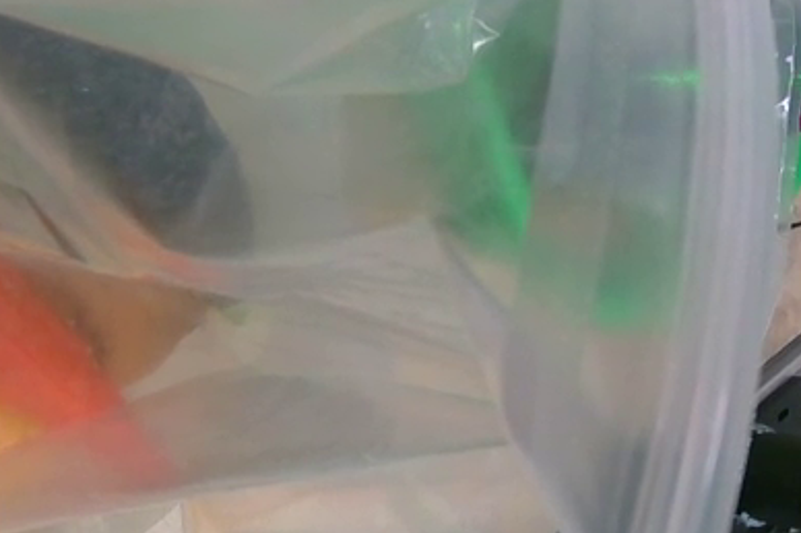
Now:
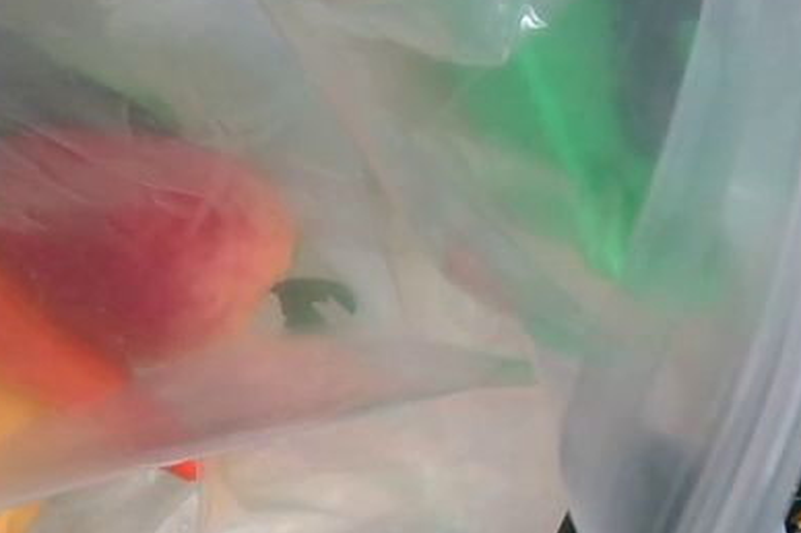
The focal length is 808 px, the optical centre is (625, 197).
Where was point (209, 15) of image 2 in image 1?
[168, 51]
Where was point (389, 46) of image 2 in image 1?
[348, 84]
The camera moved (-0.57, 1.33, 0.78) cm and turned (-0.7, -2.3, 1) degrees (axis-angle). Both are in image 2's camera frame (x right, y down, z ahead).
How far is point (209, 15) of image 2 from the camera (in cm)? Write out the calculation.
Match in image 1: (168, 51)
Lens distortion: small
Without the rotation = (168, 51) rotated by (0.7, 2.3, -1) degrees = (206, 52)
Parallax in y = 52 - 15 = 37 px
Pixels from centre = 52 - 197 = -145 px
Depth = (focal length * move down - pixels from centre * move ahead) / parallax = (808 * 1.33 - (-145) * 0.78) / 37 = (1074.64 - (-113.1)) / 37 = 1187.74 / 37 = 32.1 cm
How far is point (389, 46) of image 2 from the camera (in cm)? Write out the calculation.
Match in image 1: (348, 84)
Lens distortion: small
Without the rotation = (348, 84) rotated by (0.7, 2.3, -1) degrees = (381, 80)
Parallax in y = 80 - 46 = 34 px
Pixels from centre = 80 - 197 = -117 px
Depth = (focal length * move down - pixels from centre * move ahead) / parallax = (808 * 1.33 - (-117) * 0.78) / 34 = (1074.64 - (-91.26)) / 34 = 1165.9 / 34 = 34.3 cm
